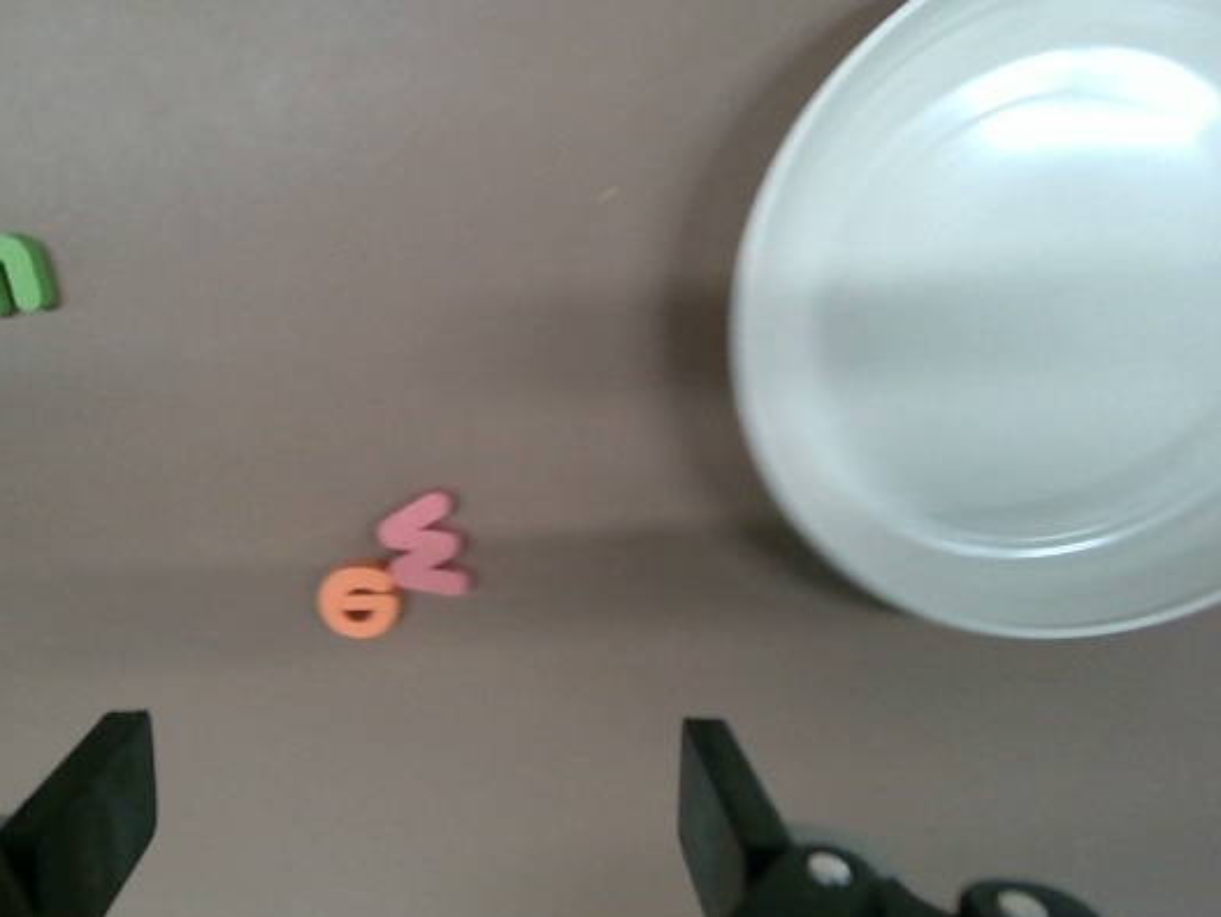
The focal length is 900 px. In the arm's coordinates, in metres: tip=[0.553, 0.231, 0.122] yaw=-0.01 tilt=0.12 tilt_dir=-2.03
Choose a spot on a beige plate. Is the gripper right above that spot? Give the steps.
Beige plate: pixel (990, 549)
Spot straight below the gripper: (467, 506)
Gap right in the picture: about 0.164 m
Gap up in the picture: about -0.011 m
Picture right, in the arm's axes = (cos(yaw), sin(yaw)) = (cos(-0.01), sin(-0.01)) = (1.000, -0.010)
Picture up, in the arm's axes = (-sin(yaw), cos(yaw)) = (0.010, 1.000)
Move = gap right * picture right + gap up * picture up = 0.164 * (1.000, -0.010) + (-0.011) * (0.010, 1.000) = (0.164, -0.013) m
New position = tip + move = (0.553, 0.231) + (0.164, -0.013) = (0.717, 0.218) m
Length of the move = sqrt(0.164^2 + (-0.013)^2) = 0.165 m
Lined up (within 0.02 m)? 0.165 >= 0.02, so no
